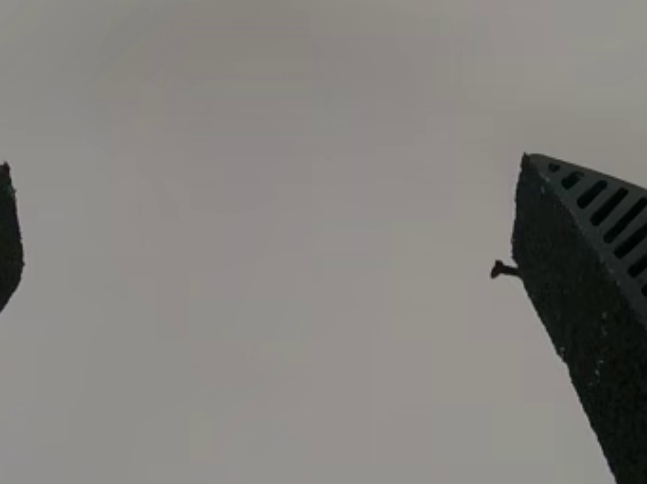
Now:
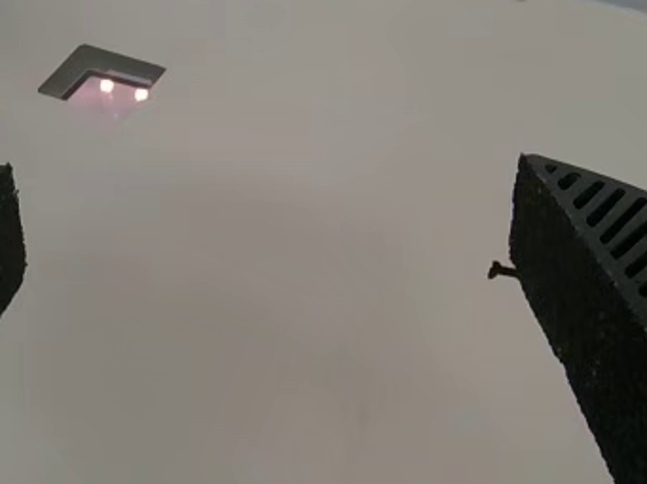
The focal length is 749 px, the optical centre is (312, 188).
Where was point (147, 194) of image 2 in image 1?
out of view
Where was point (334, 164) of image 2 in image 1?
[114, 359]
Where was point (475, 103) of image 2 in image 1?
[328, 209]
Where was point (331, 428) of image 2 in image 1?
out of view
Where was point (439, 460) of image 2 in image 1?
out of view
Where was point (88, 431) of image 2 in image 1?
out of view
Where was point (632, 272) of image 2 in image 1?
on the gripper
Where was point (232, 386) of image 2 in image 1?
out of view
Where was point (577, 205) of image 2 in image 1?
on the gripper
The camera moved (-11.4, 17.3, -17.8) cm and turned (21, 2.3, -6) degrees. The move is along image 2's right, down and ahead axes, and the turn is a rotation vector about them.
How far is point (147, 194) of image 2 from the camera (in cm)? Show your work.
Same point in image 1: out of view, so can't triangulate
Depth ~ 40.5 cm
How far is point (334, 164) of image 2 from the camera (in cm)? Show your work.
Same point in image 1: (114, 359)
Lens distortion: small
Corrected for the turn = (114, 359) rotated by (-21, -2.3, 6) degrees = (9, 665)
Parallax in y = 665 - 164 = 501 px
Pixels from centre = 665 - 188 = 477 px
Depth = (focal length * move down - pixels from centre * move ahead) / parallax = (749 * 17.3 - 477 * (-17.8)) / 501 = (12957.7 - (-8490.6)) / 501 = 21448.3 / 501 = 42.8 cm
